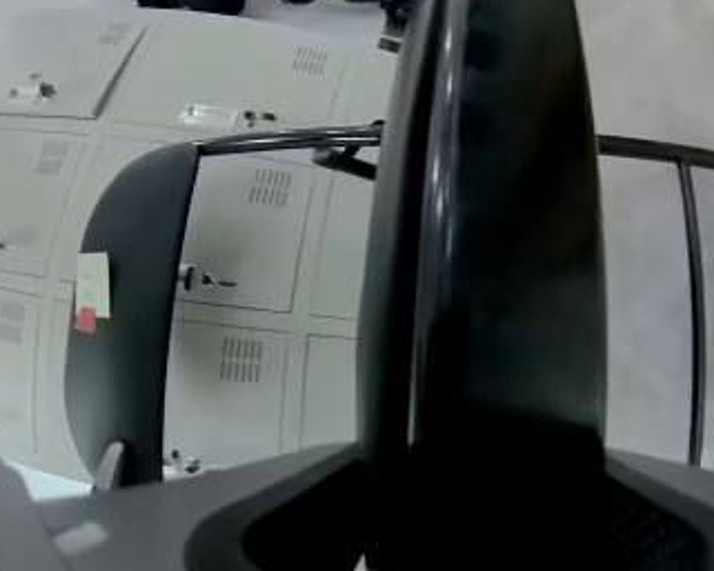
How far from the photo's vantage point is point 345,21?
115.0 cm

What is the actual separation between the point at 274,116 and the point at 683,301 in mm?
756

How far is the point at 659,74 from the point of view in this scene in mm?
367

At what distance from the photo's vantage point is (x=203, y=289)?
1.831 ft

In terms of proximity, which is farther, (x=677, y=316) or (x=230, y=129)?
(x=230, y=129)

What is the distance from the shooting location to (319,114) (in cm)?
62.7

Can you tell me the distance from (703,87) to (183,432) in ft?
3.213

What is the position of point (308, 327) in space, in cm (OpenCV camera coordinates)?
(-8.1, 6.8, 56.8)

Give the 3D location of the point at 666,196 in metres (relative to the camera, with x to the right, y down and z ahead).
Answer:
(0.466, -0.146, 0.363)

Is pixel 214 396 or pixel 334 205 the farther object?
pixel 334 205

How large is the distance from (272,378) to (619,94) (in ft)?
2.729

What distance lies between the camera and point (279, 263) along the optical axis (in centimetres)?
57.8

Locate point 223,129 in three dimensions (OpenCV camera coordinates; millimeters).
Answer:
(-253, -274, 601)

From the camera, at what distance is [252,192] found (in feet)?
1.934

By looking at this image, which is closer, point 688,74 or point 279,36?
point 688,74

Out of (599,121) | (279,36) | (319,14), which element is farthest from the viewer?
(319,14)

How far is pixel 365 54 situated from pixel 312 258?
0.461 m

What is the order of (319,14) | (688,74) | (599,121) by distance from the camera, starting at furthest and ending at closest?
(319,14) > (599,121) > (688,74)

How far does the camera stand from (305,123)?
0.621 meters

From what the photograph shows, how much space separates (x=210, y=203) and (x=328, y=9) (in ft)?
3.541

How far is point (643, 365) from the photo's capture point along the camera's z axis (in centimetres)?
37.9

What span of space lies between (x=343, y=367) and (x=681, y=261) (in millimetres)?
561

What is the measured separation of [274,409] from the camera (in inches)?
21.39
